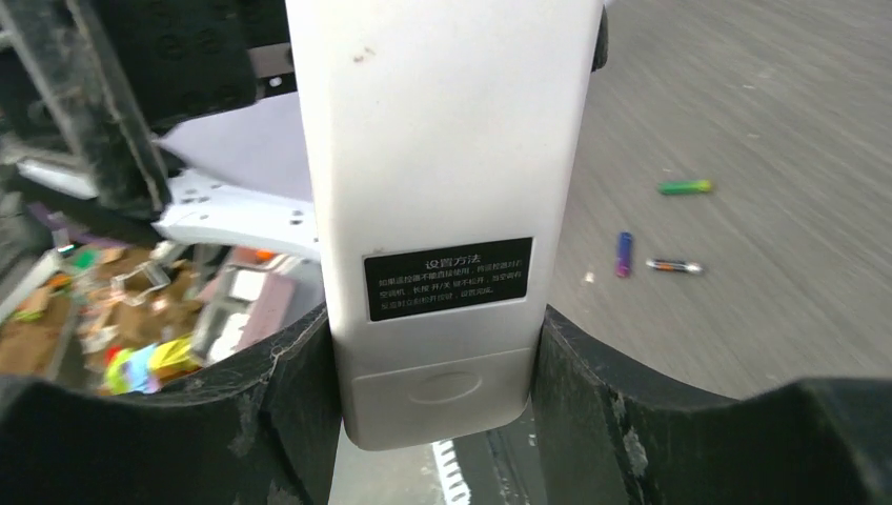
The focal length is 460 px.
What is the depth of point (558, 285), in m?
0.464
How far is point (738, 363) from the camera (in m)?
0.338
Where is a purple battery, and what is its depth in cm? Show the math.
Position in the image: (624, 247)
Edge pixels: (622, 277), (626, 232)
Apparent size = √((626 − 622)² + (277 − 232)²) = 45 px
Actual size ≈ 4.4 cm
Depth = focal length × actual size / apparent size = 460 × 4.4 / 45 = 45.0 cm
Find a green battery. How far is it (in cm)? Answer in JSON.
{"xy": [673, 186], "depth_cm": 41.9}
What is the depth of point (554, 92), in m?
0.081
